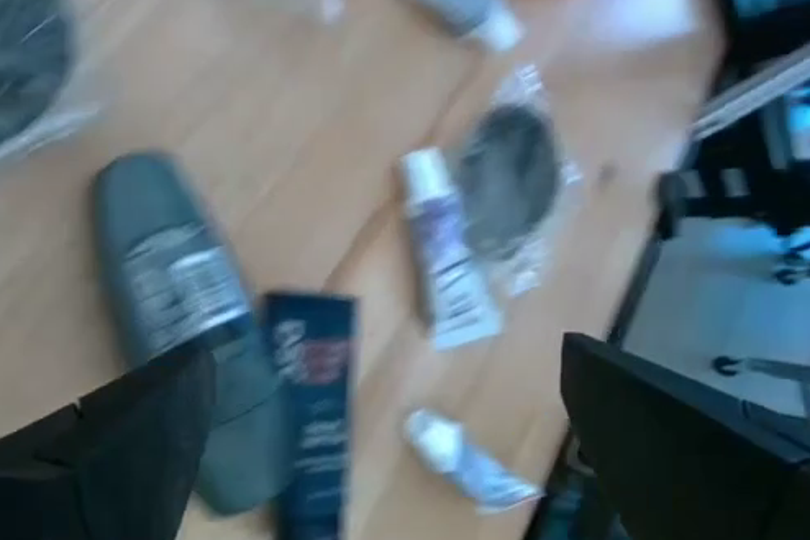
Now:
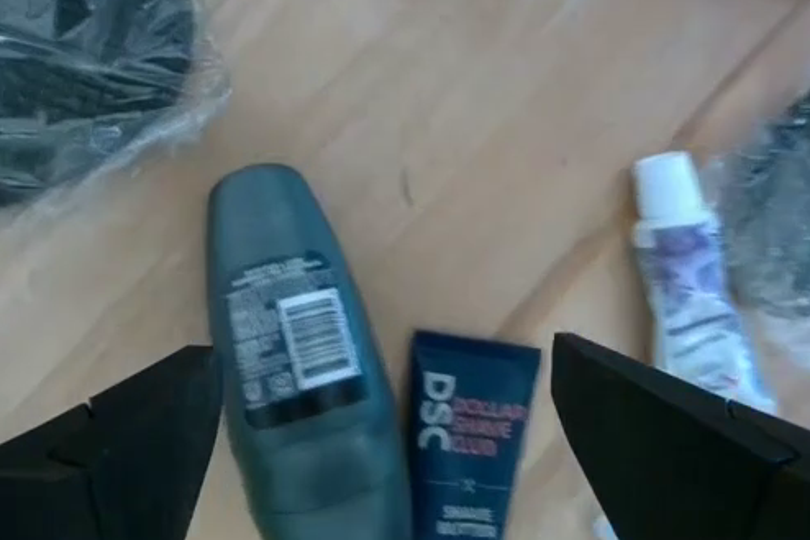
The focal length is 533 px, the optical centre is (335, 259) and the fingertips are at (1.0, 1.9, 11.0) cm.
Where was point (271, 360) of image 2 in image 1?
[171, 311]
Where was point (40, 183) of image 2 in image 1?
out of view
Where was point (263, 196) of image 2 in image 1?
[145, 179]
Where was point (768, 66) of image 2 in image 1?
[468, 96]
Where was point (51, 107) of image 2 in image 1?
out of view
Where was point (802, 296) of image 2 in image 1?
[505, 245]
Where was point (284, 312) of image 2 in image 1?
[177, 272]
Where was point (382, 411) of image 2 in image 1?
[260, 342]
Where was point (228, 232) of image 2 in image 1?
[116, 208]
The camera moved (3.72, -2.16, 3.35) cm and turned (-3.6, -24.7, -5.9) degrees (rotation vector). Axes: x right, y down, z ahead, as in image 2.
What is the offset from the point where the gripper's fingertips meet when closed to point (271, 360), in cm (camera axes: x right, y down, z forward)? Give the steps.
Match in image 1: (171, 311)
Lens distortion: small
Corrected for the turn = (171, 311) rotated by (3.6, 24.7, 5.9) degrees = (403, 271)
Parallax in x = 403 - 271 = 132 px
Pixels from centre = 403 - 335 = 68 px
Depth = (focal length · move right - pixels from centre · move ahead) / parallax = (533 · 3.72 - 68 · 3.35) / 132 = (1982.76 - 227.8) / 132 = 1754.96 / 132 = 13.3 cm
Right of the camera = (x - centre x) · depth / focal length = (271 - 335) · 13.3 / 533 = -1.6 cm
Down from the camera = (y - centre y) · depth / focal length = (360 - 259) · 13.3 / 533 = 2.5 cm
Offset = (right, down, depth) - fingertips = (-1.6, 2.5, 13.3) - (1.0, 1.9, 11.0) = (-2.6, 0.6, 2.3) cm
Is that point where the fingertips would close? no
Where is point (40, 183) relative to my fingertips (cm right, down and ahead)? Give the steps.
Match in image 1: out of view, so can't triangulate
Depth ≈ 13.3 cm
Right of the camera = (x - centre x) · depth / focal length = (40 - 335) · 13.3 / 533 = -7.4 cm
Down from the camera = (y - centre y) · depth / focal length = (183 - 259) · 13.3 / 533 = -1.9 cm
Offset = (right, down, depth) - fingertips = (-7.4, -1.9, 13.3) - (1.0, 1.9, 11.0) = (-8.4, -3.8, 2.3) cm
Is that point where the fingertips would close? no
